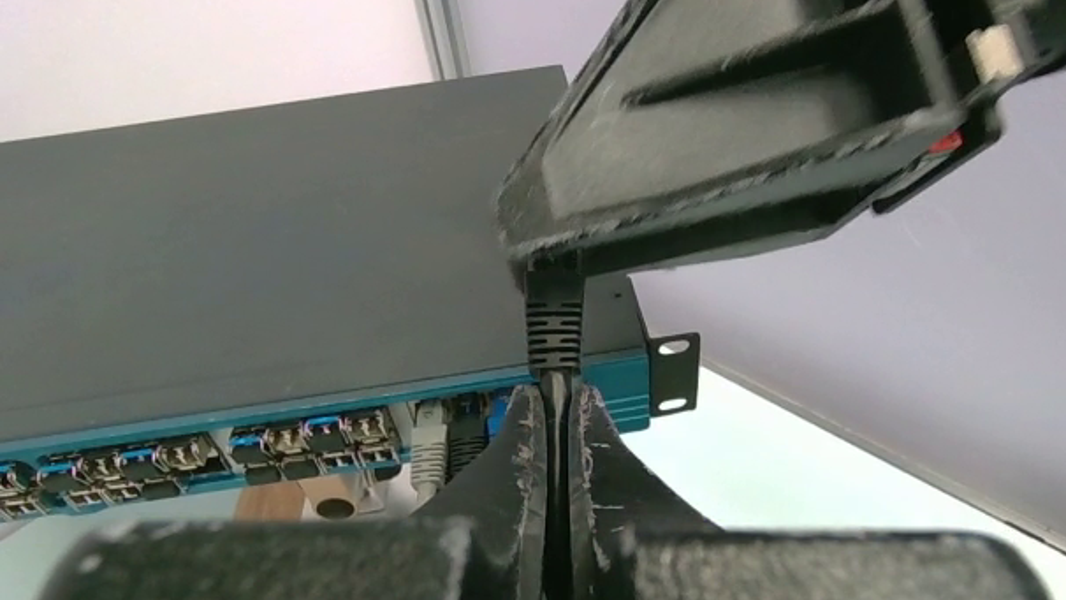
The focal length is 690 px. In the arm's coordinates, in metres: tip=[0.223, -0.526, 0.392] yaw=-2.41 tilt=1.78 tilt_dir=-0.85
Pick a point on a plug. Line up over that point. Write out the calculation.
Plug: pixel (553, 319)
Where the gripper would land: (583, 568)
Offset right in the image ~ -0.002 m
Offset up in the image ~ 0.018 m
Image right, in the arm's axes = (cos(yaw), sin(yaw)) = (cos(-2.41), sin(-2.41)) = (-0.744, -0.668)
Image up, in the arm's axes = (-sin(yaw), cos(yaw)) = (0.668, -0.744)
Move = offset right * image right + offset up * image up = -0.002 * (-0.744, -0.668) + 0.018 * (0.668, -0.744) = (0.014, -0.012) m
Target = tip + move = (0.223, -0.526) + (0.014, -0.012) = (0.237, -0.538) m
Distance to move = sqrt(0.014**2 + (-0.012)**2) = 0.018 m
Lined up before moving (within 0.02 m)? 0.018 < 0.02, so yes
